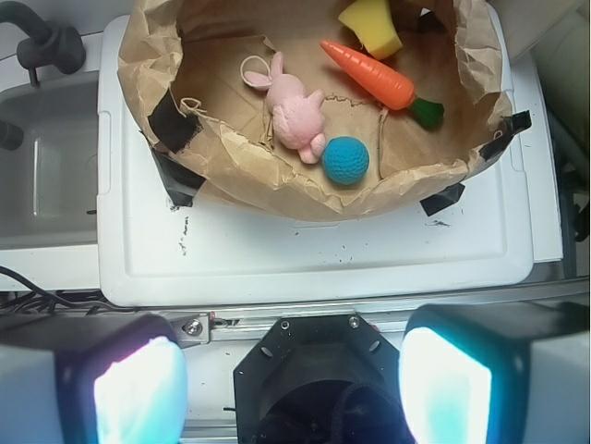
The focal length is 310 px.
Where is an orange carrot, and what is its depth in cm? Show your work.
Pixel: (382, 82)
Endpoints: (330, 42), (437, 123)
Apparent span = √((437 - 330)² + (123 - 42)²) = 134 px
Physical span ≈ 12.3 cm
Depth = focal length · physical span / apparent span = 310 · 12.3 / 134 = 28.5 cm
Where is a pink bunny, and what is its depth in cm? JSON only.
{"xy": [298, 119], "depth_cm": 25.4}
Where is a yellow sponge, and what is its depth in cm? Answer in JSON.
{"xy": [367, 18], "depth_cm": 25.4}
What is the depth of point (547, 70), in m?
0.285
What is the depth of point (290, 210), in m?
0.182
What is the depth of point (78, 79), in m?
0.316
